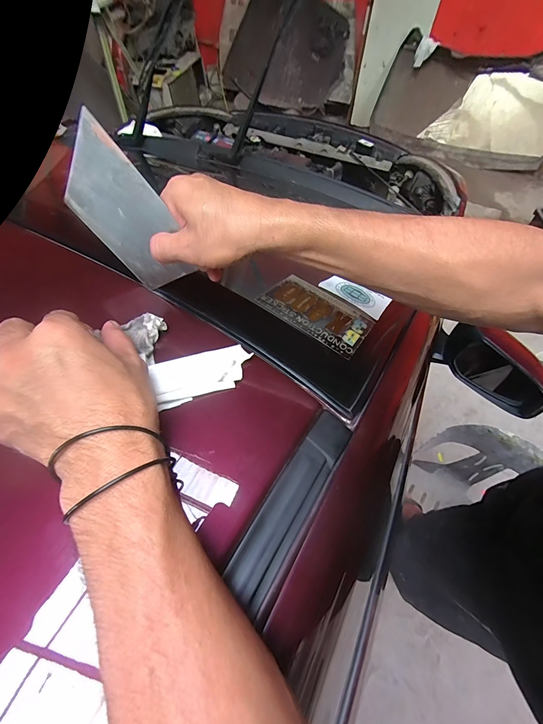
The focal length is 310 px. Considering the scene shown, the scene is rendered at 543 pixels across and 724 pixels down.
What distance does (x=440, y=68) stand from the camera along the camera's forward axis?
190.4 cm

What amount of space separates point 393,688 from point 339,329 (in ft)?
5.16

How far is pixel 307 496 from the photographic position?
0.25 m

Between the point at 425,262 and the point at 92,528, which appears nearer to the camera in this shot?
the point at 92,528

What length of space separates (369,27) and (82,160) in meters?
2.57

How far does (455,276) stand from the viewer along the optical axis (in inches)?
9.50

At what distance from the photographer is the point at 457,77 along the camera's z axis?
6.241ft

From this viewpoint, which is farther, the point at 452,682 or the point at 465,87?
the point at 465,87

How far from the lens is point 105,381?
19.2cm

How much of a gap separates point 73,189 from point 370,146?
4.764 feet

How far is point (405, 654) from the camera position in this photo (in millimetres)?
1242

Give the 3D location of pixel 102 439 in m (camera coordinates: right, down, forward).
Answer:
(-0.097, 0.045, 0.178)

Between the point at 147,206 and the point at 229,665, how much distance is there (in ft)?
1.07

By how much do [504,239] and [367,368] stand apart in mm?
223

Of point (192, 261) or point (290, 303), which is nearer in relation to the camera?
point (192, 261)

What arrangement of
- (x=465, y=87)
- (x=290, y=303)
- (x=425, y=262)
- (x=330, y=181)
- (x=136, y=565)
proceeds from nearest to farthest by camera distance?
1. (x=136, y=565)
2. (x=425, y=262)
3. (x=290, y=303)
4. (x=330, y=181)
5. (x=465, y=87)

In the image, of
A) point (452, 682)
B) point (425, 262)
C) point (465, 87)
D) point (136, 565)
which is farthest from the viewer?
point (465, 87)

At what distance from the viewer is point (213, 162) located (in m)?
1.04

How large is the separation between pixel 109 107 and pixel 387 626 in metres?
2.97

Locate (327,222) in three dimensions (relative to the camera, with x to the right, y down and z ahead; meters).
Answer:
(0.044, -0.109, 0.242)

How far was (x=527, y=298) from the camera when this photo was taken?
240mm

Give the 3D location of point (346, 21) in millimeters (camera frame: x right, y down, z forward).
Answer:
(457, -2088, 1901)

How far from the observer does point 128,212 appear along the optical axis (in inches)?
11.43
